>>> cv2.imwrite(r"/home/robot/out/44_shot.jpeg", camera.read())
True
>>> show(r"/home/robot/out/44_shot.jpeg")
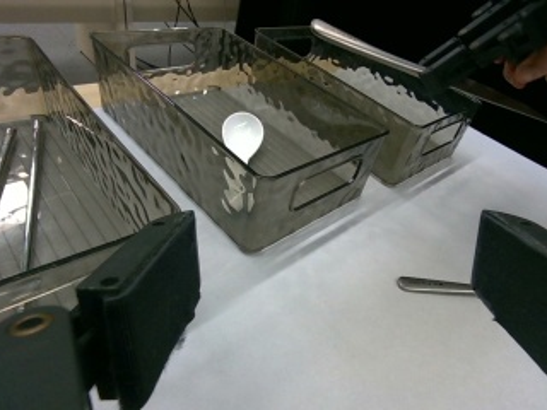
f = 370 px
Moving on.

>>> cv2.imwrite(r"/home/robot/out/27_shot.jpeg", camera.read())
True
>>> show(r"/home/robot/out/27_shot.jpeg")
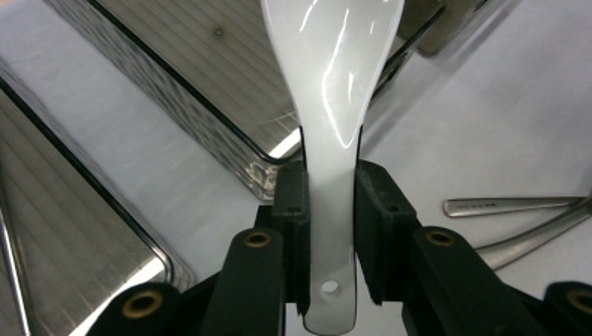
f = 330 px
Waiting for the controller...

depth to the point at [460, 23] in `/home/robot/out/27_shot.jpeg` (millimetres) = 241
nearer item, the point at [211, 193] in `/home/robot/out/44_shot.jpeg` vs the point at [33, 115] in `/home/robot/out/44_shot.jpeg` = point at [211, 193] in `/home/robot/out/44_shot.jpeg`
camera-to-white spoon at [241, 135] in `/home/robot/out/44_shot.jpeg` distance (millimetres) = 384
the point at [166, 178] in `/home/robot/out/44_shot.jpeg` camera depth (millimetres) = 340
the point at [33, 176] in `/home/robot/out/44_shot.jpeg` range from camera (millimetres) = 310
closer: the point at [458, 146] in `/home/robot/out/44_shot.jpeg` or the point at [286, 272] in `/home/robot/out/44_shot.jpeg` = point at [286, 272] in `/home/robot/out/44_shot.jpeg`
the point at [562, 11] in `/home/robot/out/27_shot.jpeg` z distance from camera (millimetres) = 320
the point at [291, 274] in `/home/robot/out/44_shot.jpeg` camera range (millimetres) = 283
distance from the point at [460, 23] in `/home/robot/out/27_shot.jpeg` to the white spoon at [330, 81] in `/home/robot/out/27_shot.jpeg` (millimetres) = 213
